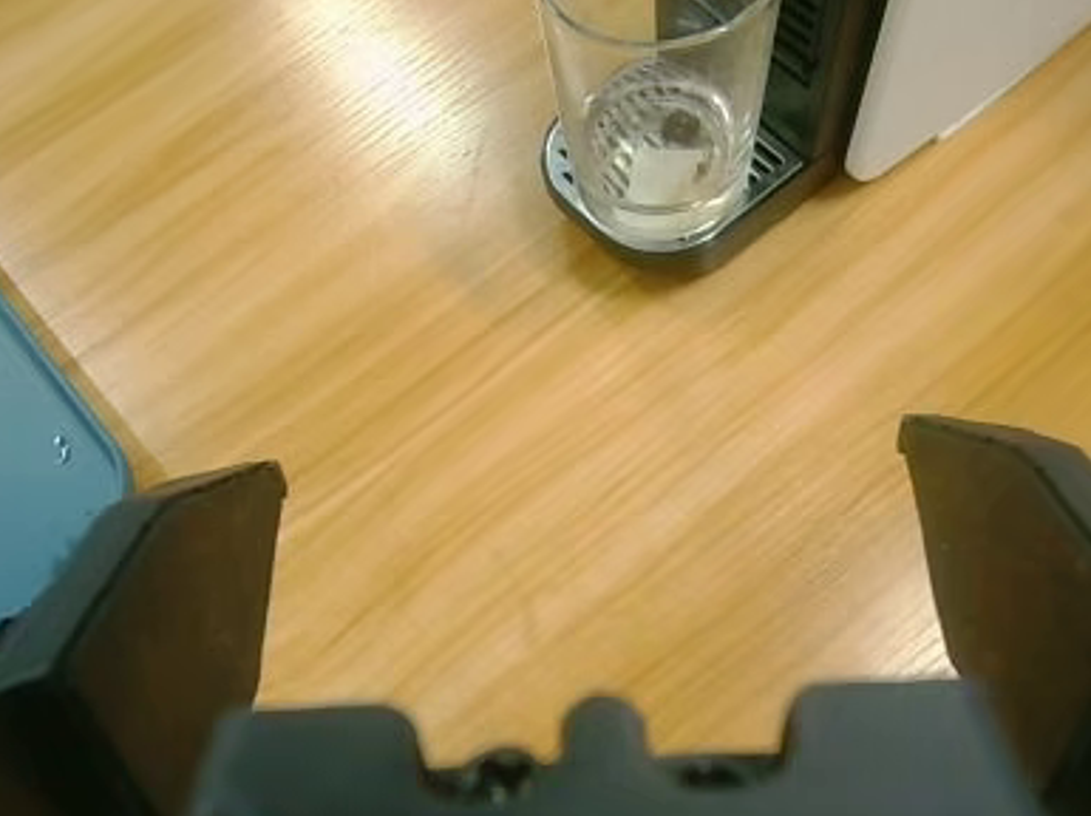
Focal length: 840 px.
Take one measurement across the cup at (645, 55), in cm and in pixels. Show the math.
True size ≈ 6.4 cm
Edge pixels: (548, 55), (769, 55)
Size in the image = 769 − 548 = 221 px
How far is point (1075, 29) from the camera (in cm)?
34.4
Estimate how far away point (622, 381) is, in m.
0.311
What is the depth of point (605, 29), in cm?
28.6
